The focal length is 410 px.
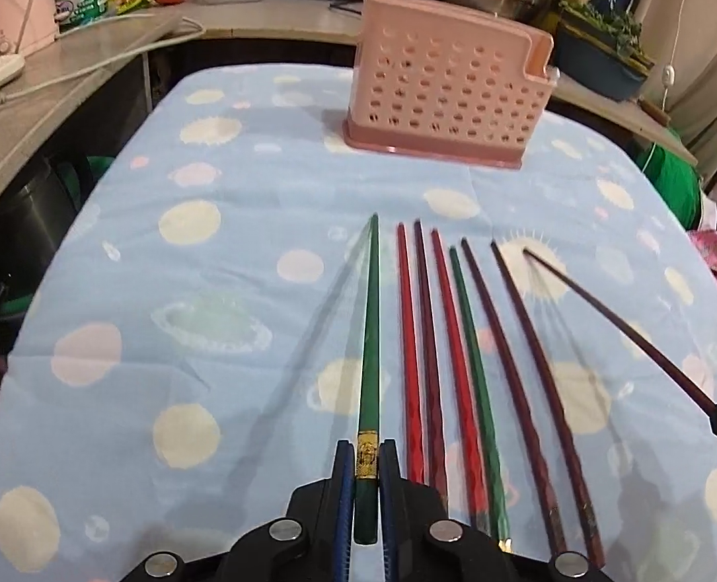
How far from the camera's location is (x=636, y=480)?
19.2 centimetres

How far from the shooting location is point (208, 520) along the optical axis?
15.3 centimetres

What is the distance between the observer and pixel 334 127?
386 mm

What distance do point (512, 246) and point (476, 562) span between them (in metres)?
0.280

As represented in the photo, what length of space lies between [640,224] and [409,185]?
0.282m

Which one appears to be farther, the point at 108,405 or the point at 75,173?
the point at 75,173

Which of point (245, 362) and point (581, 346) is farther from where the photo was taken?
point (581, 346)

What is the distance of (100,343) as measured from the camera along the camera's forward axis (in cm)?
20.0

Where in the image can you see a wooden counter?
(55, 94)

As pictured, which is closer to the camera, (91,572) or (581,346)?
(91,572)

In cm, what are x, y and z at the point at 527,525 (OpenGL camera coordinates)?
(8.8, -11.8, -17.1)

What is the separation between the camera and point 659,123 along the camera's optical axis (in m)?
0.739

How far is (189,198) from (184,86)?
0.846 ft

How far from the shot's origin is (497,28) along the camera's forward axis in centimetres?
26.8

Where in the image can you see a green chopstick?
(370, 339)

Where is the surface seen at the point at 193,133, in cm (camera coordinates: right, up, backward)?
(-15.7, 15.6, -35.1)

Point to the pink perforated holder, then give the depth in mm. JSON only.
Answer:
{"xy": [447, 85], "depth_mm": 319}

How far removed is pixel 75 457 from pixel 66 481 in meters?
0.014

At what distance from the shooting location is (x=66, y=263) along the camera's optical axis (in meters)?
0.233

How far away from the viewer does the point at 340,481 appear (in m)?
0.089
